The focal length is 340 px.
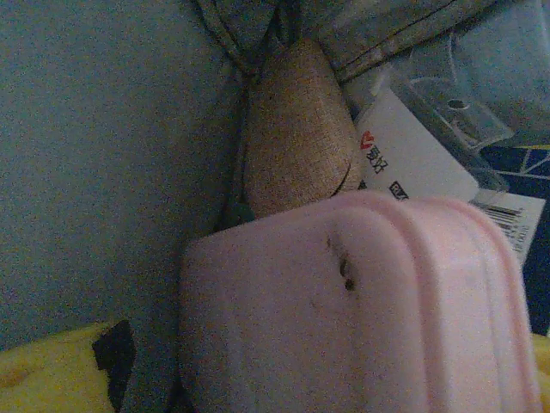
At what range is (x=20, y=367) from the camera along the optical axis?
0.070 metres

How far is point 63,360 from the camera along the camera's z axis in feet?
0.224

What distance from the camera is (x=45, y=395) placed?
2.32 inches

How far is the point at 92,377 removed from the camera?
7.2cm

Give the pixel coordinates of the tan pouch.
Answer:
(292, 138)

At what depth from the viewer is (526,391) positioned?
0.058 m

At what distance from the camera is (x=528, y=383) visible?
58 mm

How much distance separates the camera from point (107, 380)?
0.078m

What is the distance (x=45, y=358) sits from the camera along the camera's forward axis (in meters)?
0.070

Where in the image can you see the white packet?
(412,146)

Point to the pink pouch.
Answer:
(344, 302)
